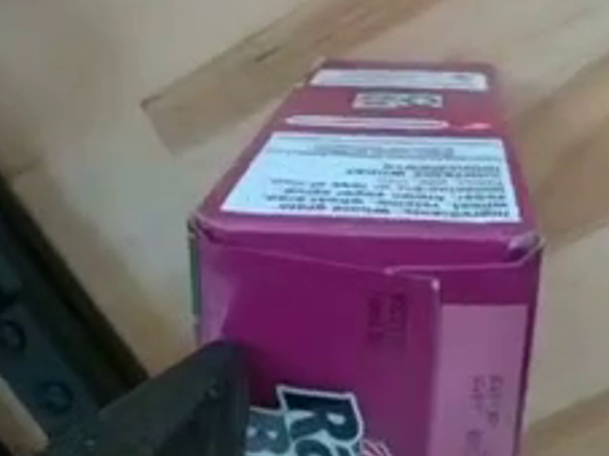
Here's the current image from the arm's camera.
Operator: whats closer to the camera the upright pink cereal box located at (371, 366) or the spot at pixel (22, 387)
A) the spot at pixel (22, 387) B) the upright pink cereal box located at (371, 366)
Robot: B
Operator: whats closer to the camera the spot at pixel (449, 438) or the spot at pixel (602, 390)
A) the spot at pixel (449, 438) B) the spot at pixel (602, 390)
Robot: A
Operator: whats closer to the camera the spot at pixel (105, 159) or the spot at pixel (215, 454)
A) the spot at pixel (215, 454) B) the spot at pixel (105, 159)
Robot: A
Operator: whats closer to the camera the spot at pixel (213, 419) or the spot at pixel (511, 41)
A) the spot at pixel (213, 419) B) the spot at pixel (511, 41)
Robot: A
